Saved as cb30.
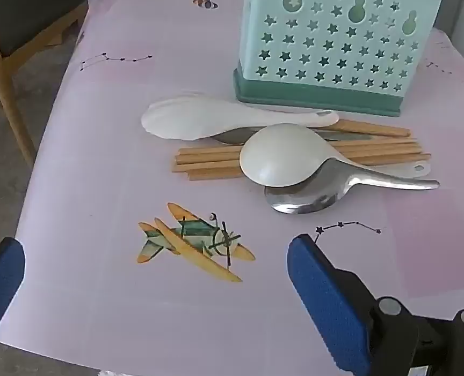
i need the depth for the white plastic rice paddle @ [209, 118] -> 264 mm
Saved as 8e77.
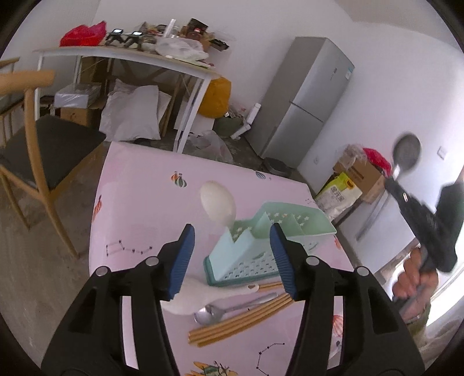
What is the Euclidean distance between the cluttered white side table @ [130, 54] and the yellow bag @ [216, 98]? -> 1048 mm
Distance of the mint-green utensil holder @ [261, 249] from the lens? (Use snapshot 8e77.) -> 196 mm
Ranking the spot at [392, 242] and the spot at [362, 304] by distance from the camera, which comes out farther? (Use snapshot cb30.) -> The spot at [392, 242]
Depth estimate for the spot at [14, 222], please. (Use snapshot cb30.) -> 659 mm
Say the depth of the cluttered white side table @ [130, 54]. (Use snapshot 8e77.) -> 553 mm
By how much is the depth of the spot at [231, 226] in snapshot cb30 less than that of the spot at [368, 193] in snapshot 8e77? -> 929 mm
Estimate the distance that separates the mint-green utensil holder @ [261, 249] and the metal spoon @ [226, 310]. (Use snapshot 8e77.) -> 126 mm
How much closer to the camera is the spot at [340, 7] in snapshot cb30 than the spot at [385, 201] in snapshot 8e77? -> 928 mm
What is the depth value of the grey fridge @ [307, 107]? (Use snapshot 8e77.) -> 1651 mm
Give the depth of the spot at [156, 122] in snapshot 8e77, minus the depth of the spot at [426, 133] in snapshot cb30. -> 981 mm
